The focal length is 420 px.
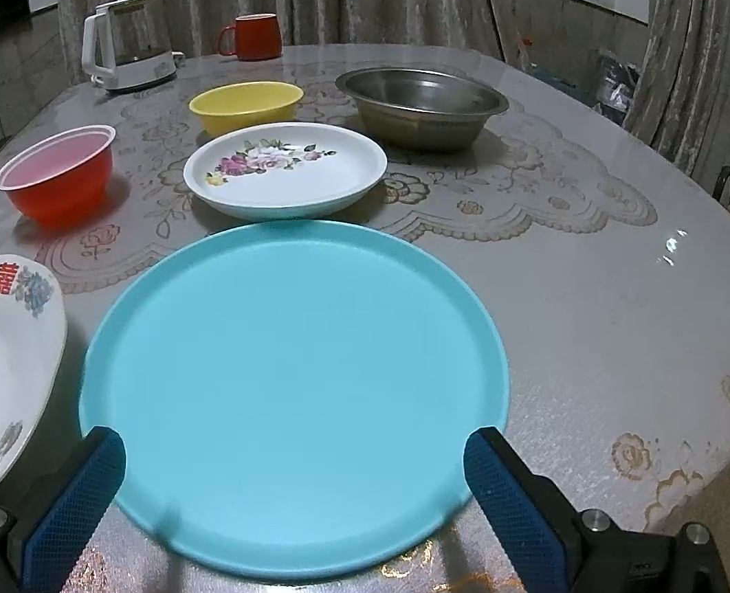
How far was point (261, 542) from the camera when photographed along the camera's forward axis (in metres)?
0.134

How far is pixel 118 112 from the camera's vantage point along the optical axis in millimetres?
494

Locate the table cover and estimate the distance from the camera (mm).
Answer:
(613,307), 249 mm

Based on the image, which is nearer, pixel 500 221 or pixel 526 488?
pixel 526 488

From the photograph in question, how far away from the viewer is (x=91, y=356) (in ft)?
0.564

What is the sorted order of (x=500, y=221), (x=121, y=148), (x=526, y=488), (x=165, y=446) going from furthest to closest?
(x=121, y=148) > (x=500, y=221) > (x=165, y=446) > (x=526, y=488)

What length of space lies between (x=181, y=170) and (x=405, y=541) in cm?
34.3

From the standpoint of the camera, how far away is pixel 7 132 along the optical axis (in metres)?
1.469

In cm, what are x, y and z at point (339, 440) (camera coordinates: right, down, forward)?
(-1.0, 6.0, 16.8)

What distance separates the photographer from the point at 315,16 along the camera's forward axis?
63.03 inches

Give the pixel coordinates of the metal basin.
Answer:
[421,108]

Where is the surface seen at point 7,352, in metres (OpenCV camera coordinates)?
(-0.195, 0.031, 0.169)

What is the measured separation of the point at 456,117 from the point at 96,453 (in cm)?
35.3

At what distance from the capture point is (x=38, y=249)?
255mm

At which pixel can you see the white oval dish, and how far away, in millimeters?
[286, 170], 333 millimeters

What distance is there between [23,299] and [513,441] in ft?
0.861

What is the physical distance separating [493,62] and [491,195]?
0.646 m

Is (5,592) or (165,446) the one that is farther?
(165,446)

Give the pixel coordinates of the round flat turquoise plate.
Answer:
(297, 410)

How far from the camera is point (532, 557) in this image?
0.071m

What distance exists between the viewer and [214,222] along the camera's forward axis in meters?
0.283
